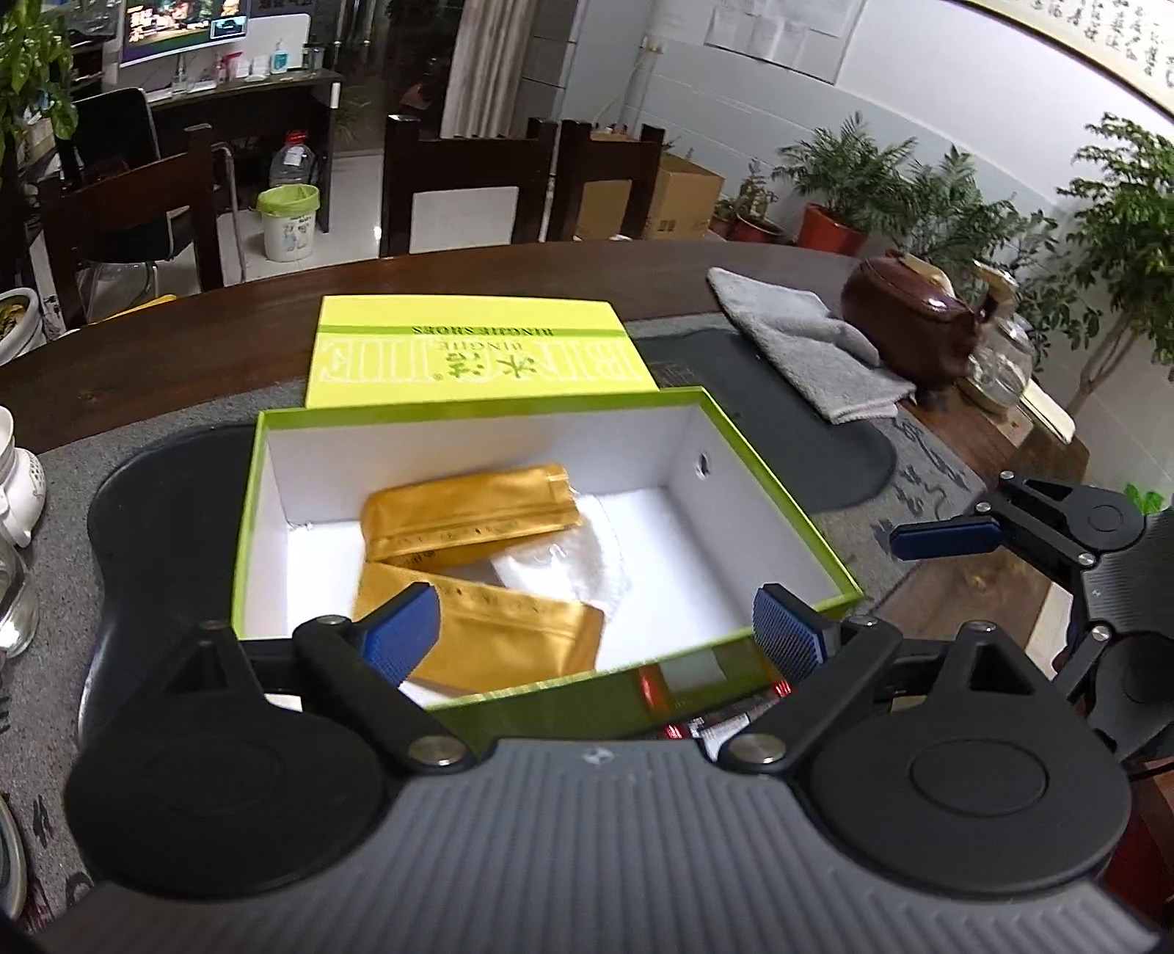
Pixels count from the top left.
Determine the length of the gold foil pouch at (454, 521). 12.5 centimetres.
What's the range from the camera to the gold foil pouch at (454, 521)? I'd say 30.4 centimetres.
